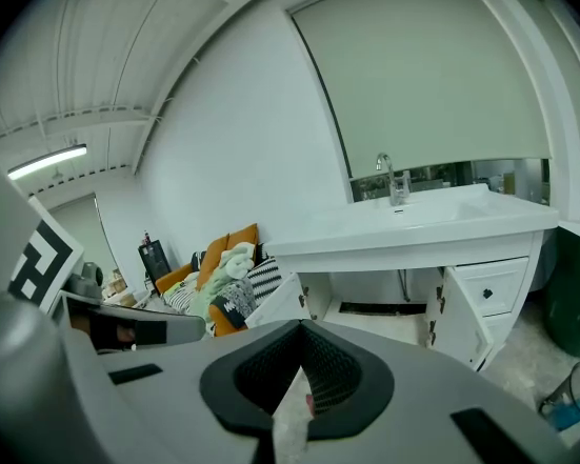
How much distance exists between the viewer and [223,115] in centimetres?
119.4

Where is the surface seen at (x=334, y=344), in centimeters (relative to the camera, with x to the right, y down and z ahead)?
(2.2, 5.7, 6.7)

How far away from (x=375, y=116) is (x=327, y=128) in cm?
33.0

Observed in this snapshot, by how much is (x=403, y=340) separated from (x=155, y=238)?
4714 millimetres

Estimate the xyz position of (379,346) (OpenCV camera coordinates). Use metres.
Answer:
(0.044, 0.057, 0.060)

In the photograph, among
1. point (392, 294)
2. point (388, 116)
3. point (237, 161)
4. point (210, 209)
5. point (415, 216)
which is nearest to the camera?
point (415, 216)

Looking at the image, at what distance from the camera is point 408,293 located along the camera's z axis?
2.678 feet

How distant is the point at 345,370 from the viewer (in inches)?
2.21

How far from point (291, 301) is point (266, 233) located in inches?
31.44

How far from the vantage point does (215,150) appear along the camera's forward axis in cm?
135.8

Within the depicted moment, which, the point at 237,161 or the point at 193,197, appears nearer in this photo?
the point at 237,161

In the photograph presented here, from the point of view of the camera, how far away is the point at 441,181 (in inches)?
30.29

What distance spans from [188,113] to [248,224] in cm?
150.5

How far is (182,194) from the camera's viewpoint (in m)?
1.897

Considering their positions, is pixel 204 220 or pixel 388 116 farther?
pixel 204 220

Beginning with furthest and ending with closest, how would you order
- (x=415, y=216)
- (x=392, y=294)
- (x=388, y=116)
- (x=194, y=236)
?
(x=194, y=236)
(x=392, y=294)
(x=388, y=116)
(x=415, y=216)

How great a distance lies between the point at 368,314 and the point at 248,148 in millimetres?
1562

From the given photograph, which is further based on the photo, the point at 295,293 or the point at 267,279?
the point at 267,279

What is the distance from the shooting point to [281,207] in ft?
3.833

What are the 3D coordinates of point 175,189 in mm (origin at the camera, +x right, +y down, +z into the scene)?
(-1629, -613, 1988)

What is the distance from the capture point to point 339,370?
2.37 inches

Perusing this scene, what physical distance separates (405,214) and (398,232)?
0.317m

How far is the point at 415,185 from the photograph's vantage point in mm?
861
